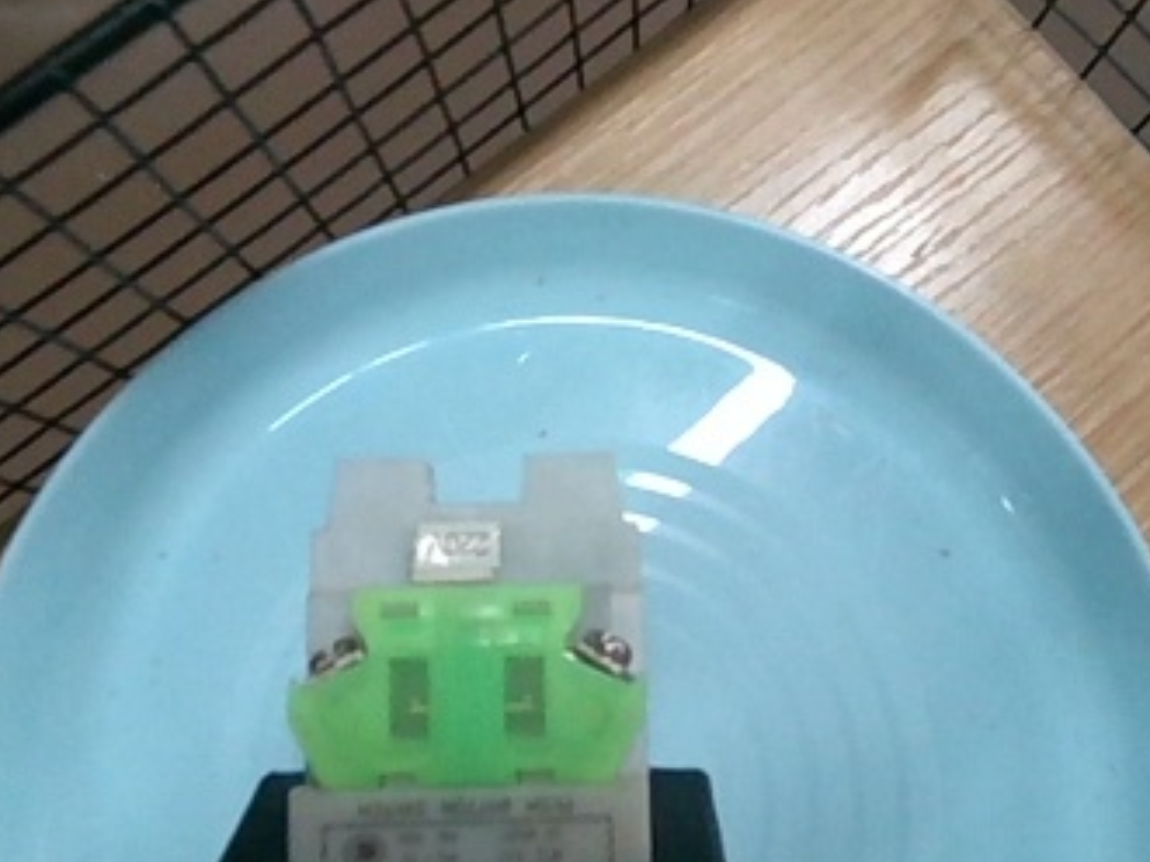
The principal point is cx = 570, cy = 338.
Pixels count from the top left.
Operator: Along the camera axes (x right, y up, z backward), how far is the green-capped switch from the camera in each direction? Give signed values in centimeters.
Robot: [-1.0, -3.7, -14.2]
